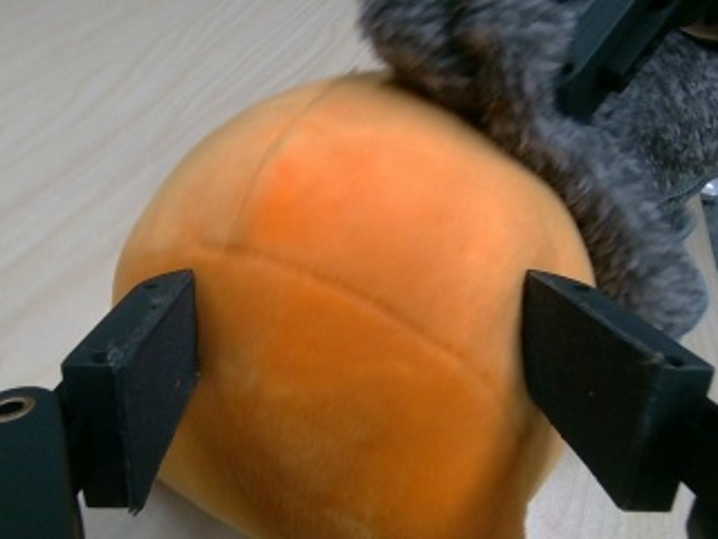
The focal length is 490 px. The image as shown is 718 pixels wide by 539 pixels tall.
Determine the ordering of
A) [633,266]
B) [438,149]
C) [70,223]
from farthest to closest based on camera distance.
1. [70,223]
2. [633,266]
3. [438,149]

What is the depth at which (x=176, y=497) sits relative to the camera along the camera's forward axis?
0.142 m

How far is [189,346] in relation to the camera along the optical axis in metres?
0.084

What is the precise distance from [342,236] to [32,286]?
167 millimetres

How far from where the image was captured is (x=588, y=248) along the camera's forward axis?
0.425ft

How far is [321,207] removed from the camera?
0.270 ft

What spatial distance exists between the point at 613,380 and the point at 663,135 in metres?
0.108

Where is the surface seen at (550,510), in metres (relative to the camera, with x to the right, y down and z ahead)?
(0.059, 0.075, 0.157)

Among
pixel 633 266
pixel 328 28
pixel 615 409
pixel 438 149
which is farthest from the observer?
pixel 328 28

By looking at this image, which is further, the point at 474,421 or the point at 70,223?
the point at 70,223

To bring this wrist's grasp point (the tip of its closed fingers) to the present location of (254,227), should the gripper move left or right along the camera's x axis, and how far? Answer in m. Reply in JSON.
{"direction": "left", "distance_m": 0.017}

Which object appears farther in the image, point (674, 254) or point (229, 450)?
point (674, 254)

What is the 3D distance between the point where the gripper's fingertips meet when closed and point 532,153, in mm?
53

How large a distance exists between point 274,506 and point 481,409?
0.040 m

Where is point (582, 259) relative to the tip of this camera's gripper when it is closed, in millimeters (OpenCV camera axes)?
(54, -10, 7)

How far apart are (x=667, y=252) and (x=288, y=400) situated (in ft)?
0.349

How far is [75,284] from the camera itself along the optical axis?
0.621 feet

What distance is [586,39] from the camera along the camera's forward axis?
0.376 feet

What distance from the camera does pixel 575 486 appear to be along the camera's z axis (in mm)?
164

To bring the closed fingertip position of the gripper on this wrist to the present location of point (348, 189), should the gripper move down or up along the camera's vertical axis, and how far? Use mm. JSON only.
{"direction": "up", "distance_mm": 21}

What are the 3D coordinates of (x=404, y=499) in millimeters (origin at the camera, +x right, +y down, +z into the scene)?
(7, 38, 81)

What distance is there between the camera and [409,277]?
0.081 m

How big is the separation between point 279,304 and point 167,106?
25.3cm

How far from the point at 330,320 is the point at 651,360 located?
0.147 feet

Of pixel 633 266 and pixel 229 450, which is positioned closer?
pixel 229 450

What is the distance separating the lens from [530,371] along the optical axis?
8.9 cm

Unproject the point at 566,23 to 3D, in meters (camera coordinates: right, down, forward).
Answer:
(0.045, -0.054, 0.111)
